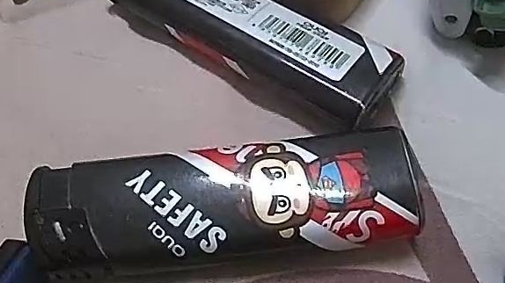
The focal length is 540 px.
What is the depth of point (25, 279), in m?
0.09
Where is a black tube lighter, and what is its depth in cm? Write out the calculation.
Location: (330, 192)
Edge pixels: (215, 147), (227, 260)
Apparent size = sqrt((227 - 215)^2 + (260 - 147)^2) = 114 px
Real size: about 2.2 cm
Distance = focal length * real size / apparent size = 540 * 2.2 / 114 = 10.4 cm
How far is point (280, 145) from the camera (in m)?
0.11
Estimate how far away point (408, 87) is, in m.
0.13
